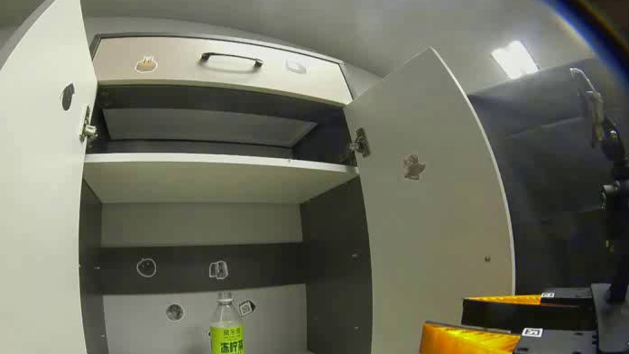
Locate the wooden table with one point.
Not found.
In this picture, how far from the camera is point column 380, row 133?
0.505 m.
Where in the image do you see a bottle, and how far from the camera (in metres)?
column 227, row 343, 0.405 m
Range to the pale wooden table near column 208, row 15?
Pale wooden table not found.
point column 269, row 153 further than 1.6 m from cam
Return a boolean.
False
